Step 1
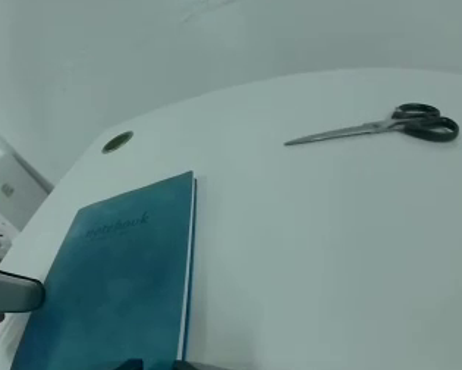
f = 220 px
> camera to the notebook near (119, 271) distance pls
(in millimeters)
About 130 mm
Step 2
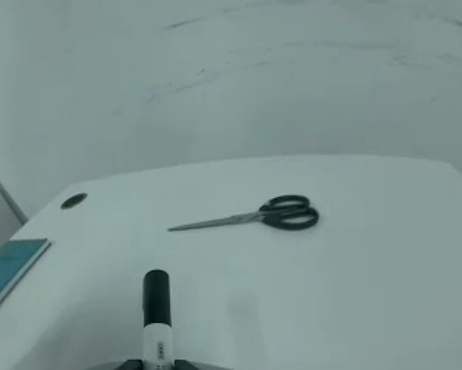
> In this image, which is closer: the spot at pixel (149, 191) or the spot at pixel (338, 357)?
The spot at pixel (338, 357)
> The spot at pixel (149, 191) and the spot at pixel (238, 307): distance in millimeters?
About 286 mm
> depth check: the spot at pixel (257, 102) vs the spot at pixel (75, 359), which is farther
The spot at pixel (257, 102)
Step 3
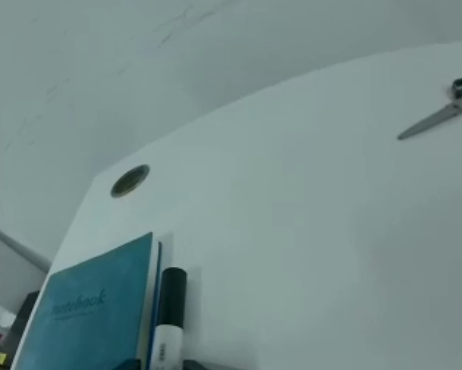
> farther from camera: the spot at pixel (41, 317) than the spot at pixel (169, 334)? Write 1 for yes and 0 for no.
1
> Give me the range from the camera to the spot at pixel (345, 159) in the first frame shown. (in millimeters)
About 199 mm
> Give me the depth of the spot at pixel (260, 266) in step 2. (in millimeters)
About 210 mm
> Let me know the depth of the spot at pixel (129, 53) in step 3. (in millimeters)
About 466 mm
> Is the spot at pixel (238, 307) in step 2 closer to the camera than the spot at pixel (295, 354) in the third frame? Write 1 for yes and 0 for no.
0
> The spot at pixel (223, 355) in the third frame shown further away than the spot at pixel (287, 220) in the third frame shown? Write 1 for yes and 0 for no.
0
